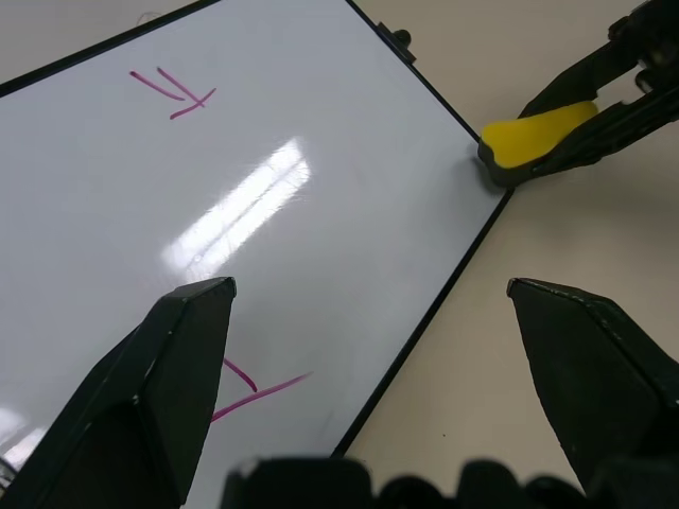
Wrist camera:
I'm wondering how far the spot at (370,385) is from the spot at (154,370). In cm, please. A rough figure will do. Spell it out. fourteen centimetres
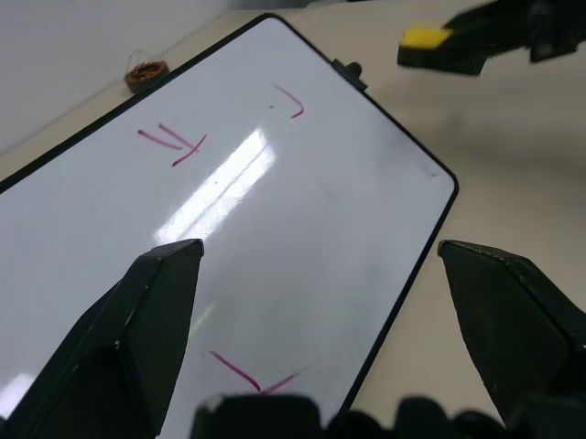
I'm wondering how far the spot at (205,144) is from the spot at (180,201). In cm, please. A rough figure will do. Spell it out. four centimetres
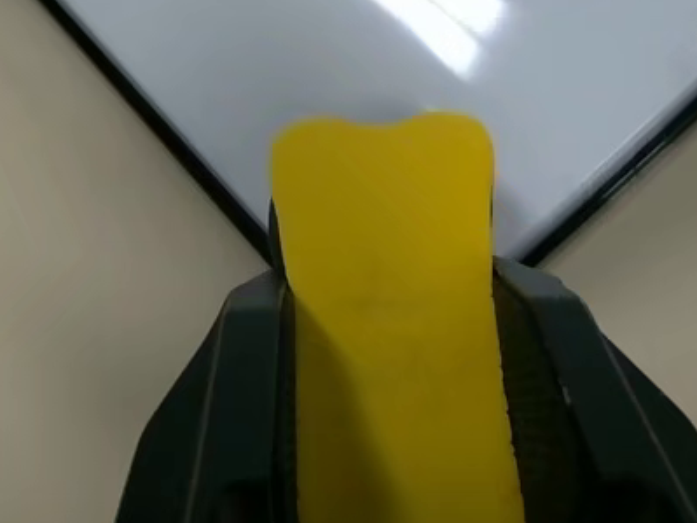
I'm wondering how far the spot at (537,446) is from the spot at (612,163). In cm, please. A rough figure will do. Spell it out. six centimetres
